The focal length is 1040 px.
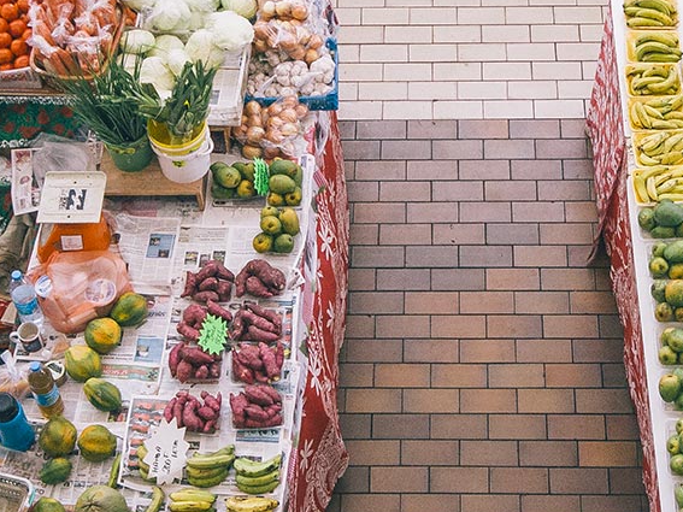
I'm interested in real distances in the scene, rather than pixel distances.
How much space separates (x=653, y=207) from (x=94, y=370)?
10.5 feet

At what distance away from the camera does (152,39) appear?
21.0 feet

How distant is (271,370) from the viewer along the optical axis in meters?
5.48

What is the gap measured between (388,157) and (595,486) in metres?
2.97

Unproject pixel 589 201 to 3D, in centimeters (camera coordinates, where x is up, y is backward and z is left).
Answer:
(41, -760, -184)

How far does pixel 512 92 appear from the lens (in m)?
8.13

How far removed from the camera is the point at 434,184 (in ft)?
25.5

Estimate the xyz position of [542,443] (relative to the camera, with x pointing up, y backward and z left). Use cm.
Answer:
(-121, -656, -129)

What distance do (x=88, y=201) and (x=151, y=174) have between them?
0.43 m

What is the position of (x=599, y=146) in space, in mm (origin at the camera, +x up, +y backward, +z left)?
(776, -7250, -1817)

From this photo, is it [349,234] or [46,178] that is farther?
[349,234]

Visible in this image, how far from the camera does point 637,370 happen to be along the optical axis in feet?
19.8

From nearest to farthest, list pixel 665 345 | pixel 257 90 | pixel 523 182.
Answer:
pixel 665 345 < pixel 257 90 < pixel 523 182

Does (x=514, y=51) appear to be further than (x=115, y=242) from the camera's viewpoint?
Yes

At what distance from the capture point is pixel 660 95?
638 centimetres

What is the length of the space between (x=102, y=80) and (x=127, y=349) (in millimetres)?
1424

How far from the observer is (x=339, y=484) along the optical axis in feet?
21.4

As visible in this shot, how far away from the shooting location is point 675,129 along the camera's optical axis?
6.21 metres

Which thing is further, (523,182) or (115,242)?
(523,182)

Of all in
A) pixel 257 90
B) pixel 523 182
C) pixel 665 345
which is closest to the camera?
pixel 665 345

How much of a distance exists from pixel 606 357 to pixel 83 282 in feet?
11.0

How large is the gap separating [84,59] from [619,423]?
394 centimetres

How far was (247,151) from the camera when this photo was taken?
6.34m
